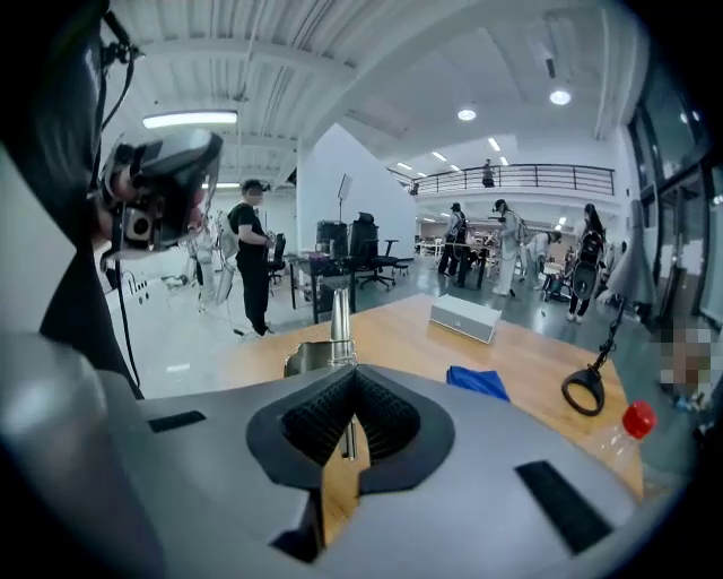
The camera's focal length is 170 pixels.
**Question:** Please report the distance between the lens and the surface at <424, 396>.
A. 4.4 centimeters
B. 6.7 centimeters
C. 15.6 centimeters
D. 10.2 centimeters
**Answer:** B. 6.7 centimeters

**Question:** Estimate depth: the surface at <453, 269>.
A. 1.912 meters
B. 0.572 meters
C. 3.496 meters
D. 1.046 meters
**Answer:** C. 3.496 meters

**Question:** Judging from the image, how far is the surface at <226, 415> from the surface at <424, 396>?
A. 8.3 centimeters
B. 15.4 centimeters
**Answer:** A. 8.3 centimeters

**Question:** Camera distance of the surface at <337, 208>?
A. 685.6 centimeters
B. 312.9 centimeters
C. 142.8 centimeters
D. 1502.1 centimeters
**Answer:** B. 312.9 centimeters

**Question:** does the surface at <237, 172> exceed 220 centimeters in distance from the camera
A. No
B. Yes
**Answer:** B. Yes

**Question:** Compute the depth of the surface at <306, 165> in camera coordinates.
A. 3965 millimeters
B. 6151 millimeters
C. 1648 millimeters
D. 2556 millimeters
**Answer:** D. 2556 millimeters

